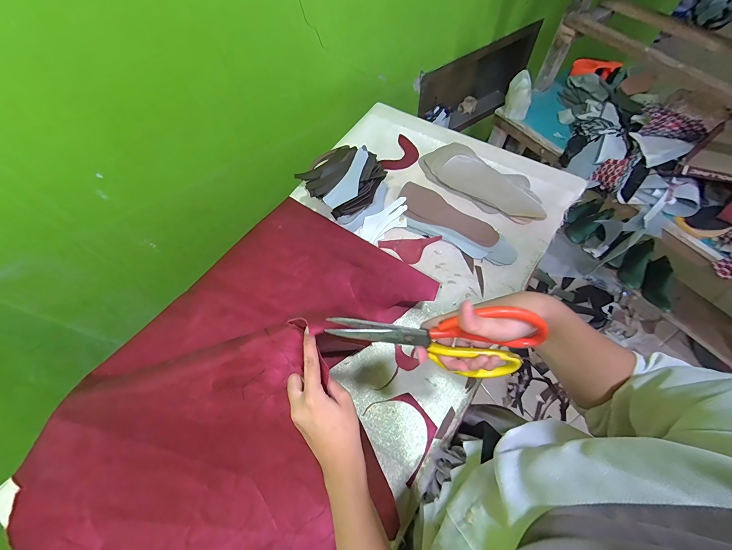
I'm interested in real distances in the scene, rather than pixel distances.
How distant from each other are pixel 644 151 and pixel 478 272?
632mm

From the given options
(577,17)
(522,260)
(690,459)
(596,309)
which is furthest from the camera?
(596,309)

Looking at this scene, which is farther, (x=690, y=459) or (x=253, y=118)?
(x=253, y=118)

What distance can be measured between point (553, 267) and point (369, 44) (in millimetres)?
1209

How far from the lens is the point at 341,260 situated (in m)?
0.685

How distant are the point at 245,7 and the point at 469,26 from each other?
31.67 inches

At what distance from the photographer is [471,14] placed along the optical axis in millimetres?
1087

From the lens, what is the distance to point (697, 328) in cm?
105.9

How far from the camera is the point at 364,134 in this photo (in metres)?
0.928

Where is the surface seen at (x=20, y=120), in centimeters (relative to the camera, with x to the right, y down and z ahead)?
(-75.4, -33.7, 69.1)

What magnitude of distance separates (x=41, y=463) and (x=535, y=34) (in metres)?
1.960

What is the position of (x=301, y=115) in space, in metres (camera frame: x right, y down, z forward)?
(-0.211, -0.520, 1.031)

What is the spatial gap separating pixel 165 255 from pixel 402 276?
0.982 metres

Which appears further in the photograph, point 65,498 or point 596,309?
point 596,309

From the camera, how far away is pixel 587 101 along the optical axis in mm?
975

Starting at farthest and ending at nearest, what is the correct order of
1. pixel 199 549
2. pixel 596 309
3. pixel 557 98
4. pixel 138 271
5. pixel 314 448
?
pixel 596 309 > pixel 138 271 > pixel 557 98 > pixel 199 549 > pixel 314 448

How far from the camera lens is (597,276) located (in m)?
1.402

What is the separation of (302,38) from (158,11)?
0.335 metres

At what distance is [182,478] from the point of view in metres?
0.502

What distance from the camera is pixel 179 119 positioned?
0.871 metres

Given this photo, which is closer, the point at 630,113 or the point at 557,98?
the point at 630,113

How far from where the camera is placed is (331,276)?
67.8 cm

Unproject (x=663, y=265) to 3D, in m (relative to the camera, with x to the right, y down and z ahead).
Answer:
(1.053, -0.035, 1.118)
